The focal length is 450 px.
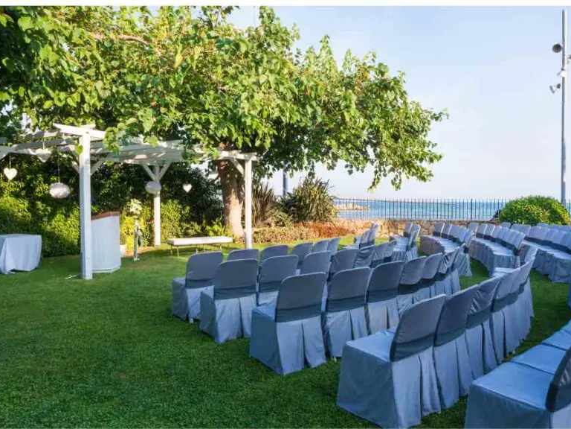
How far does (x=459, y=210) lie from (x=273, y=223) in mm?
7762

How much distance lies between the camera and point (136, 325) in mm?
5244

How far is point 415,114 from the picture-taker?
12758 mm

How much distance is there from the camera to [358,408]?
117 inches

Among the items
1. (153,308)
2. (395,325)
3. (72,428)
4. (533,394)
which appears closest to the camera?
(533,394)

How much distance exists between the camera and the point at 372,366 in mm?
2927

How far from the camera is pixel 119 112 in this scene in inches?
355

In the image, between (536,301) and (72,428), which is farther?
(536,301)

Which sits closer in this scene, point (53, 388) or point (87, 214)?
point (53, 388)

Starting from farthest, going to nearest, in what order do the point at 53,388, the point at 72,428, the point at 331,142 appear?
the point at 331,142
the point at 53,388
the point at 72,428

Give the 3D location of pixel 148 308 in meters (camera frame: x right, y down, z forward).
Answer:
(-1.78, 1.23, 6.03)

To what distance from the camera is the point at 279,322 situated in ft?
12.4

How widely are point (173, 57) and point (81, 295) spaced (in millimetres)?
3860

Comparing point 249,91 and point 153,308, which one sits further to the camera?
point 249,91

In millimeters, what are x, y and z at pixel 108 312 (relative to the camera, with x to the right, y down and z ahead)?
(-2227, 1233, 5869)

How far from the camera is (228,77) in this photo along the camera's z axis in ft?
26.5

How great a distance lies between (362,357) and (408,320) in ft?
1.57

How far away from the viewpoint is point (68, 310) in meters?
6.01

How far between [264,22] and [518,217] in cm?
894

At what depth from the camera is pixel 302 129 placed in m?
12.6

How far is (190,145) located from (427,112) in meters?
8.24

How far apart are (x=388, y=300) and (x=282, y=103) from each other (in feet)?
16.9

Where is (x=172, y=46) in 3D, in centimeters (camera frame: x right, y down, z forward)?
(-190, -283, 776)
